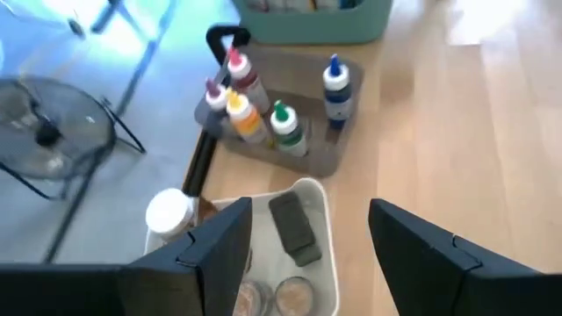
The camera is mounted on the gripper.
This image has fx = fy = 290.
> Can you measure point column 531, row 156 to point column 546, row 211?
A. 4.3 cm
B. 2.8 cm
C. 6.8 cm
C.
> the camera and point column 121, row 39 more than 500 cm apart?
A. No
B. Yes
A.
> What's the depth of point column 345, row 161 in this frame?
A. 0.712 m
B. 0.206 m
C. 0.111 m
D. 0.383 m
D.
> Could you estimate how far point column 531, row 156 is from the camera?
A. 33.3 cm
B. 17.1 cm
A.
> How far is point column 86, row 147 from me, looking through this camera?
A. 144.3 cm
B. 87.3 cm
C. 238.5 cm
A.
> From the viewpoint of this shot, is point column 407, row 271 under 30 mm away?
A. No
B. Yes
A.
